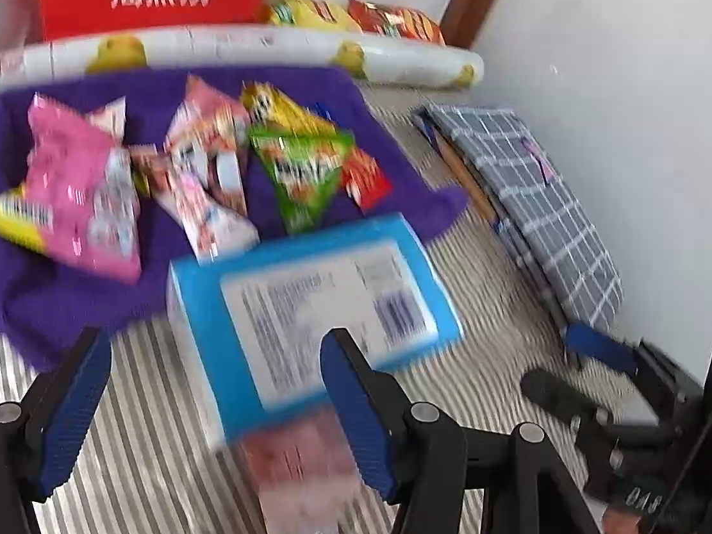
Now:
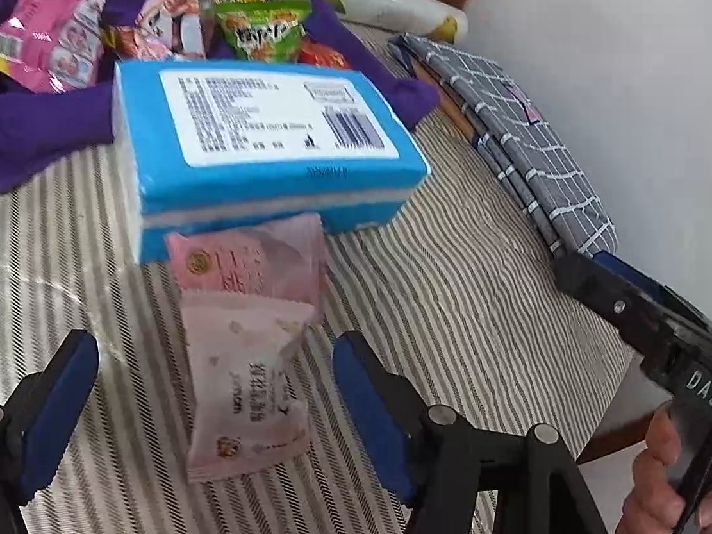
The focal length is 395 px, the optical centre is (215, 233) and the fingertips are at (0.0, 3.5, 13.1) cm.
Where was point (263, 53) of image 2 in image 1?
[306, 194]
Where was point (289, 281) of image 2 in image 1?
[340, 457]
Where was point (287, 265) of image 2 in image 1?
[338, 443]
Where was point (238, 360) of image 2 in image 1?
[305, 533]
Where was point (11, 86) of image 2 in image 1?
[53, 270]
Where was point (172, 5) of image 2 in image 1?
[206, 139]
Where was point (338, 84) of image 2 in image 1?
[386, 253]
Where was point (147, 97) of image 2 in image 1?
[212, 323]
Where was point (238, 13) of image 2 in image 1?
[275, 140]
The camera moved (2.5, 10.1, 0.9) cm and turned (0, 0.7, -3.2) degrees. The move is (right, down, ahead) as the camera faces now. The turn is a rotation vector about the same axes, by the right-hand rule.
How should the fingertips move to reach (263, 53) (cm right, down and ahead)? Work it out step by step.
Match in image 1: (306, 194)
Lens distortion: too large to triangulate
Depth: about 25.4 cm
Right of the camera: about 3.4 cm
Down from the camera: about -12.6 cm
Offset = (right, down, depth) - fingertips = (3.4, -12.6, 25.4) - (0.0, 3.5, 13.1) = (3.4, -16.1, 12.3) cm
Between the fingers? no
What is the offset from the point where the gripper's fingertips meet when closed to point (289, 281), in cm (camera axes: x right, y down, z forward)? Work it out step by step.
Match in image 1: (340, 457)
Lens distortion: too large to triangulate
Depth: about 16.9 cm
Right of the camera = (x - centre x) * depth / focal length = (289 - 215) * 16.9 / 395 = 3.2 cm
Down from the camera = (y - centre y) * depth / focal length = (281 - 233) * 16.9 / 395 = 2.1 cm
Offset = (right, down, depth) - fingertips = (3.2, 2.1, 16.9) - (0.0, 3.5, 13.1) = (3.2, -1.4, 3.8) cm
Between the fingers? no
